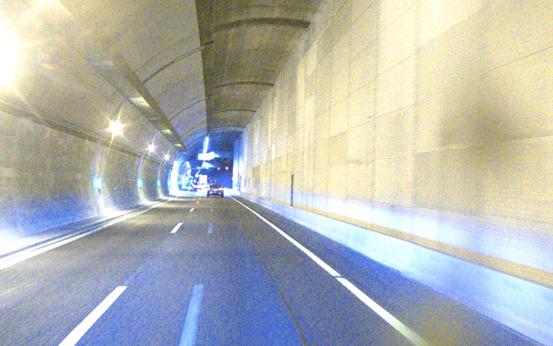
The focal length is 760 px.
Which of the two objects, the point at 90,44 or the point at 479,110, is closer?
the point at 479,110

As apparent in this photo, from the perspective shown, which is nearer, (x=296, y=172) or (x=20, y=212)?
(x=20, y=212)

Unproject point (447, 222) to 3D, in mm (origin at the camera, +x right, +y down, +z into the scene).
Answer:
(2974, 826, 13440)

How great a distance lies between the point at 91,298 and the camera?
32.5 ft

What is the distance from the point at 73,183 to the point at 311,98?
11114 millimetres

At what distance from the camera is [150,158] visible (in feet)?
196

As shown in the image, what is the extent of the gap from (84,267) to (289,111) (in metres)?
30.3

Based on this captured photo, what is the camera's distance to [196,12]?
2673 centimetres

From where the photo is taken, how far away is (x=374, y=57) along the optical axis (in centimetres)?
2019

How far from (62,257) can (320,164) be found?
1634 centimetres

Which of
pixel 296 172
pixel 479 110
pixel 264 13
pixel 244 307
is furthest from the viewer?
pixel 296 172

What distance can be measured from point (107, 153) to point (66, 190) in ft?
31.3

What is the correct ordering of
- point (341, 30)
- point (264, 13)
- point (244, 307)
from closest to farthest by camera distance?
point (244, 307), point (341, 30), point (264, 13)

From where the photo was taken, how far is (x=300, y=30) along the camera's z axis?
3469 cm

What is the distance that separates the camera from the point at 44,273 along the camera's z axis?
12.6 metres

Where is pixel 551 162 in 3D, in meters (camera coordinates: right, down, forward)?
(3.30, -0.13, 9.32)

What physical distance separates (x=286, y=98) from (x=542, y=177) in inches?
1406

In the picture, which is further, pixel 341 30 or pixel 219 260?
pixel 341 30

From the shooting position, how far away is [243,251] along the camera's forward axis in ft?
55.1

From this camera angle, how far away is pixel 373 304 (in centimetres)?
972

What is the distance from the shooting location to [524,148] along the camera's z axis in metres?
10.2

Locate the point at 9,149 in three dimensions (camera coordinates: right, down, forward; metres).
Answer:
(-6.86, -0.57, 19.34)

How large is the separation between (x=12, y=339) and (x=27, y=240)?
459 inches
